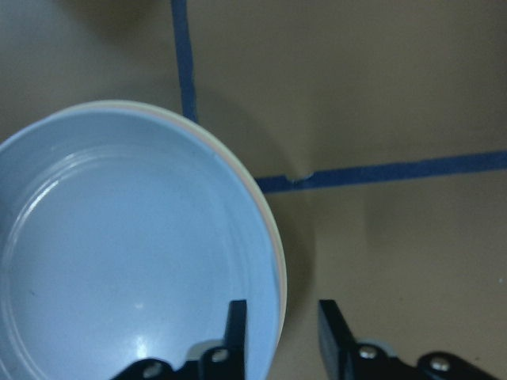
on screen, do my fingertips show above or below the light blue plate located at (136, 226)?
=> Below
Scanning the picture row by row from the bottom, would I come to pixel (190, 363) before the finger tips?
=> Yes
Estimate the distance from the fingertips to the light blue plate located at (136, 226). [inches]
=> Approx. 4.3 inches
